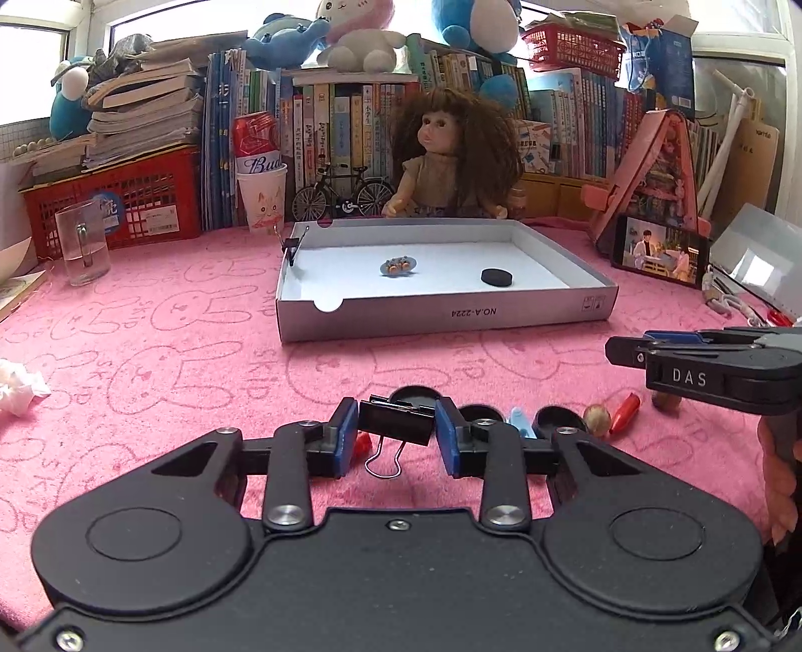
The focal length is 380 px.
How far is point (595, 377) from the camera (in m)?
0.248
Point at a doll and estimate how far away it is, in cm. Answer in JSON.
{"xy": [455, 143], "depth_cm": 48.5}
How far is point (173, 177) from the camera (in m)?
0.477
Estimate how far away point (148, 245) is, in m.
0.501
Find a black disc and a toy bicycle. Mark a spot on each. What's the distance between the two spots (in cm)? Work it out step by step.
Black disc: at (494, 277), depth ≈ 38.3 cm
Toy bicycle: at (316, 202), depth ≈ 57.7 cm
Gap across the image ≈ 27.5 cm
Depth gap = 57.7 - 38.3 = 19.4 cm
Total distance = √(gap across the image² + depth gap²) = √(27.5² + 19.4²) = 33.7 cm
